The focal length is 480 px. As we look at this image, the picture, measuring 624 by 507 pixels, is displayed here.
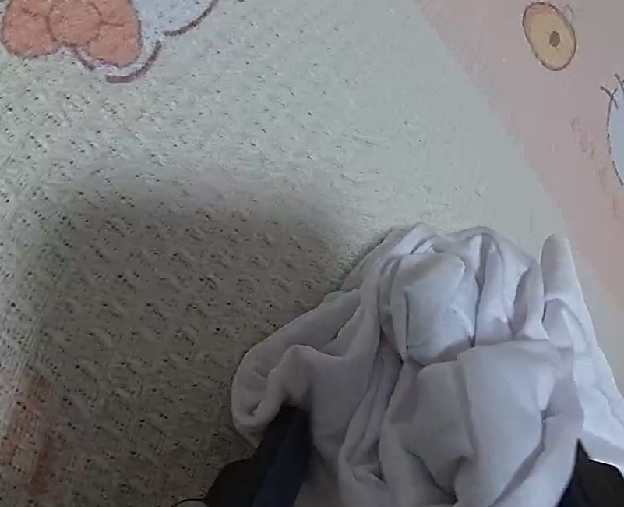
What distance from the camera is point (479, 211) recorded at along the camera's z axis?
272mm

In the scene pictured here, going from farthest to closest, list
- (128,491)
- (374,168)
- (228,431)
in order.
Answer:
(374,168) > (228,431) > (128,491)

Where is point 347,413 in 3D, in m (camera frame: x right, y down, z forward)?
(0.008, 0.037, 0.109)

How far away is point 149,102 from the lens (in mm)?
160

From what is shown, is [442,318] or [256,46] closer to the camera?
[442,318]

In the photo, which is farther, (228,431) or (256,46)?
(256,46)

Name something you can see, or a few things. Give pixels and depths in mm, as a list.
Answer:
- cream blanket (152, 227): 150 mm
- bunched white garment (464, 384): 85 mm

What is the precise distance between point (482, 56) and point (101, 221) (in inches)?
12.55

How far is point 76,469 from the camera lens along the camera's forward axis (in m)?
0.112

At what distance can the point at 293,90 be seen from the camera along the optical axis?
0.206 m

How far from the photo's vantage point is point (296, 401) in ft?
0.382

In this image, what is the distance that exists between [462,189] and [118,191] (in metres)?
0.194

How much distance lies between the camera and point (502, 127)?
32.7 cm

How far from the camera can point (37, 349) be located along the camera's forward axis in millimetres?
116

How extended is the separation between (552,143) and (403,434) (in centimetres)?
37.1

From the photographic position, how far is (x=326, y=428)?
0.361ft

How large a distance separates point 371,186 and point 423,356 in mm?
133

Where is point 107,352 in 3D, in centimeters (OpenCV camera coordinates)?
(-6.1, 2.7, 12.9)
